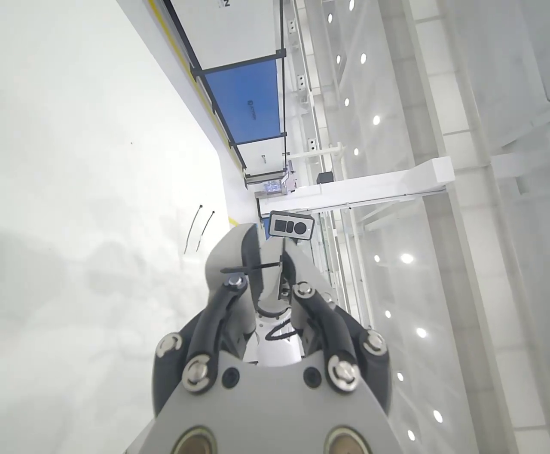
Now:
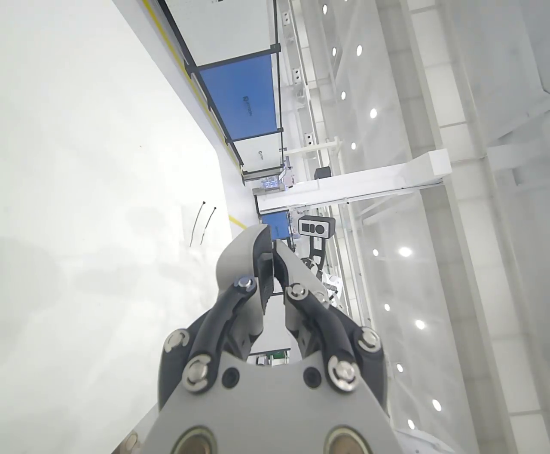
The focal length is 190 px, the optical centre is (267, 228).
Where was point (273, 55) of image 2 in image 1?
[278, 60]
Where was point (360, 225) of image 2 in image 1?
[361, 230]
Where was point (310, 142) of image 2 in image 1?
[313, 147]
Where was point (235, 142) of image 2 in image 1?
[239, 146]
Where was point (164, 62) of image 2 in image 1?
[169, 65]
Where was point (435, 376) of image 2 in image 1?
[437, 387]
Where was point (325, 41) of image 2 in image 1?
[329, 49]
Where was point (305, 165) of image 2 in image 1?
[307, 169]
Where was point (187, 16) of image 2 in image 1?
[193, 20]
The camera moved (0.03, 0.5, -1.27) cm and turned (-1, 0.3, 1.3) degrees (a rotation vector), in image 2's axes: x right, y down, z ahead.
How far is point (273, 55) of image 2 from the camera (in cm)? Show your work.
In image 1: (278, 60)
Lens distortion: small
Corrected for the turn = (278, 60) rotated by (1, -0.3, -1.3) degrees = (273, 54)
Parallax in y = 54 - 55 = -1 px, too small to triangulate
Estimated depth: about 130.5 cm
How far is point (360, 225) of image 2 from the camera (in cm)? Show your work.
In image 1: (361, 230)
Lens distortion: small
Corrected for the turn = (361, 230) rotated by (1, -0.3, -1.3) degrees = (360, 225)
Parallax in x = 360 - 360 = 0 px, too small to triangulate
Estimated depth: about 451.1 cm
